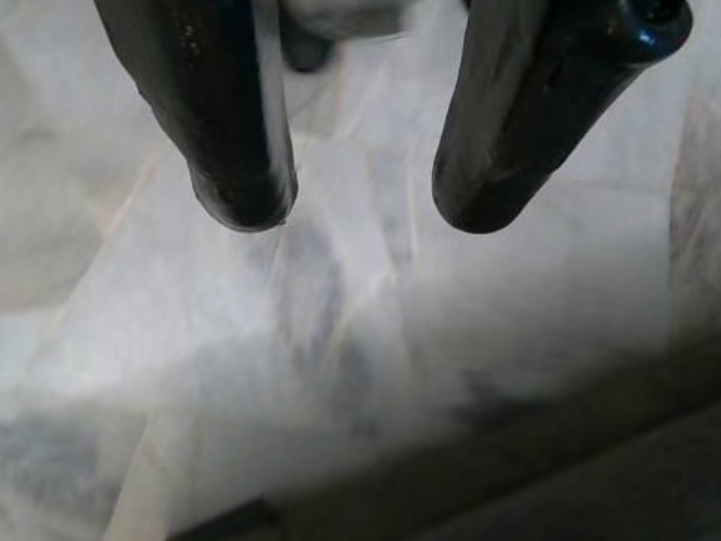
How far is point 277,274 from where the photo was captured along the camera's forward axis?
0.665 meters

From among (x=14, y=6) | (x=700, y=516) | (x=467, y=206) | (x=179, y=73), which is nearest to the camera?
(x=179, y=73)

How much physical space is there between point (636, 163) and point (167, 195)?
555 mm

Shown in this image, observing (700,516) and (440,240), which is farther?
(440,240)

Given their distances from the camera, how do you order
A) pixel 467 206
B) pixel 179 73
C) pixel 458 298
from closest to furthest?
pixel 179 73
pixel 467 206
pixel 458 298

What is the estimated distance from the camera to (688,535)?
1.280ft

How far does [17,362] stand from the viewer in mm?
650

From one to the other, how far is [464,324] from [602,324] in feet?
0.659

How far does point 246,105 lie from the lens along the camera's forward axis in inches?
2.51

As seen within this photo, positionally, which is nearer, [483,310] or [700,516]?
[700,516]

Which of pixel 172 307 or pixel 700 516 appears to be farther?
pixel 172 307

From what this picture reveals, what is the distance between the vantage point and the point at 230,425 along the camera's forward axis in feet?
2.295

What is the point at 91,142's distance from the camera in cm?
60.9

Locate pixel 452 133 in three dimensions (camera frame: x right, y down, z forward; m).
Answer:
(0.015, -0.022, 0.094)

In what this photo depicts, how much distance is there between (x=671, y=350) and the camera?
2.649ft

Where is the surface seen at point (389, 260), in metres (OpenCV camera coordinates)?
(0.034, -0.012, 0.682)

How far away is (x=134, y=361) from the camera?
0.666 meters

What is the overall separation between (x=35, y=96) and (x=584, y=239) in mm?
645

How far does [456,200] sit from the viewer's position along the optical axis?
96 mm

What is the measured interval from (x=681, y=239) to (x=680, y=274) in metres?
0.050

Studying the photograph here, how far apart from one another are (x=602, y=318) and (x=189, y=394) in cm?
53.0

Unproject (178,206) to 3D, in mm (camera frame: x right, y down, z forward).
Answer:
(-197, -69, 634)
